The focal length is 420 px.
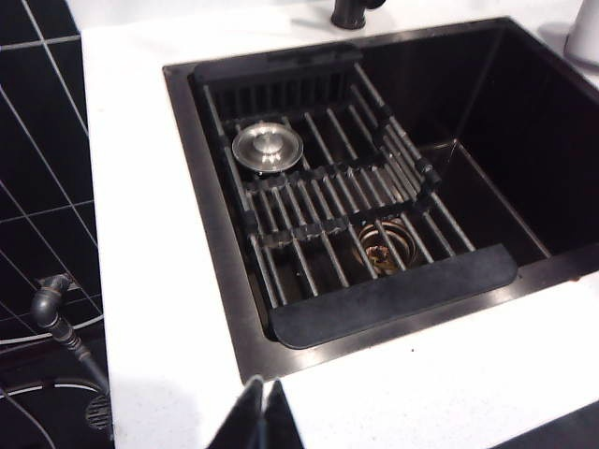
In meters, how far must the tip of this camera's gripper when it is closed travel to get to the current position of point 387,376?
0.23

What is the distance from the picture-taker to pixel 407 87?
24.95 inches

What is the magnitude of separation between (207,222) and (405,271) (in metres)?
0.17

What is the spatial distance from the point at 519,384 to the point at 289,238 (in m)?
0.25

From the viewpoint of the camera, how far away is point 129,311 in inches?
12.78

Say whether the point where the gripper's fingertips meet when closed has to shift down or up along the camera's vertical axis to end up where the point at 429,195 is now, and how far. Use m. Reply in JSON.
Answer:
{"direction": "up", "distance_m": 0.069}

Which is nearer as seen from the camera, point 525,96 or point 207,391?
point 207,391

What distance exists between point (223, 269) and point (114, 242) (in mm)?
99

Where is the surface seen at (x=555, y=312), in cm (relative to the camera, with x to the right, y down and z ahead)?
(19.8, 7.0, 34.0)

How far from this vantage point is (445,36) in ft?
1.93

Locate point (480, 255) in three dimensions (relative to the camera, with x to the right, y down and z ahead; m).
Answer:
(0.146, 0.025, 0.359)

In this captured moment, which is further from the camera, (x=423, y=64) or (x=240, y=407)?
(x=423, y=64)

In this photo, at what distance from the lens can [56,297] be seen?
889 millimetres

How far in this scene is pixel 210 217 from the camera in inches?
14.83

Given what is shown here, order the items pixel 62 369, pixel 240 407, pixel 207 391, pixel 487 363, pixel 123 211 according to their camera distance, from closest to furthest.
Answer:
pixel 240 407, pixel 207 391, pixel 487 363, pixel 123 211, pixel 62 369

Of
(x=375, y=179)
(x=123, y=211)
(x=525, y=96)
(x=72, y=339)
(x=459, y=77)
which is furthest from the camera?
(x=72, y=339)

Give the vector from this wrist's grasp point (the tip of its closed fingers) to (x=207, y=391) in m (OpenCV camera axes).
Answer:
(-0.059, 0.075, 0.196)

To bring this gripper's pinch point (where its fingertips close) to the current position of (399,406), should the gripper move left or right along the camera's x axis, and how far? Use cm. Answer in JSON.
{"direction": "right", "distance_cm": 7.2}

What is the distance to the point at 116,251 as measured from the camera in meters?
0.35

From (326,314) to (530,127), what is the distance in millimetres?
464

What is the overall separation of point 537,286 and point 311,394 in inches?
8.06

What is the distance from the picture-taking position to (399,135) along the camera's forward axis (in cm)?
47.5

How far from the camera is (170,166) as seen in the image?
417 millimetres

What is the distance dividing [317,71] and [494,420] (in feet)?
1.40

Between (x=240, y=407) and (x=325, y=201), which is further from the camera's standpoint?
(x=325, y=201)

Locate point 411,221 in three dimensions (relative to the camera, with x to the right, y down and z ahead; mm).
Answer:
(119, -5, 487)

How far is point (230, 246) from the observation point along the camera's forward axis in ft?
1.17
